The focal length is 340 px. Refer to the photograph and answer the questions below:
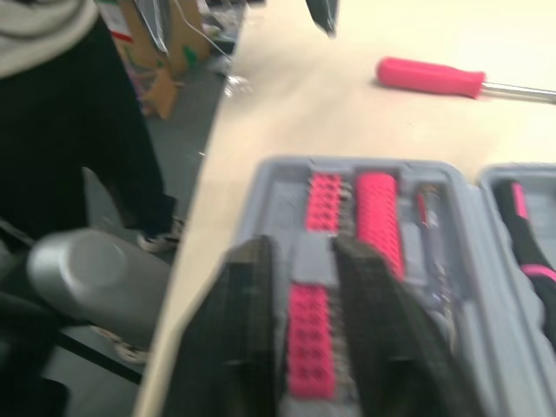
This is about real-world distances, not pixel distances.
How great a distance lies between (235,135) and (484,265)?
19.3 cm

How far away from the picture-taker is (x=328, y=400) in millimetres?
128

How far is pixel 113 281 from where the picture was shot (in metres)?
0.34

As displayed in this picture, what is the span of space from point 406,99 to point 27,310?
40.9cm

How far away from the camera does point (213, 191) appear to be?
8.99 inches

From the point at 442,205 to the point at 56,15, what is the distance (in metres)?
0.58

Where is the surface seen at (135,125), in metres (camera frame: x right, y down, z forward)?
(-0.315, -0.184, 0.757)

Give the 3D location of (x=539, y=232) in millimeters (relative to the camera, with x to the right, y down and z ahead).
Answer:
(132, 12, 170)

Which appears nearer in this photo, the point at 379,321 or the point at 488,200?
the point at 379,321

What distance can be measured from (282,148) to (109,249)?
215 millimetres

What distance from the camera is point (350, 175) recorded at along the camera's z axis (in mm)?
203

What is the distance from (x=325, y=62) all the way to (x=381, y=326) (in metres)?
0.32

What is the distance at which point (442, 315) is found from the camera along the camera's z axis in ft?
0.47

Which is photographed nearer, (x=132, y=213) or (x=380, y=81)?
(x=380, y=81)

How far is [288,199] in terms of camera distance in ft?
0.68

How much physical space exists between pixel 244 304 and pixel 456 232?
0.460 feet

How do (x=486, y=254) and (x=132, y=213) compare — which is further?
(x=132, y=213)

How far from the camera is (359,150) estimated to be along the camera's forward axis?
0.791ft

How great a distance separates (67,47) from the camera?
52.6 cm

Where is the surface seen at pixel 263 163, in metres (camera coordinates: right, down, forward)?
(-0.009, -0.028, 0.212)

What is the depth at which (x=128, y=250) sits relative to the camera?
364mm

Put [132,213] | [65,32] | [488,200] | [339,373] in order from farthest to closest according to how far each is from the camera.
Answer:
[132,213]
[65,32]
[488,200]
[339,373]

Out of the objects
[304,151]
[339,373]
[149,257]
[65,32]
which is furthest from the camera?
[65,32]
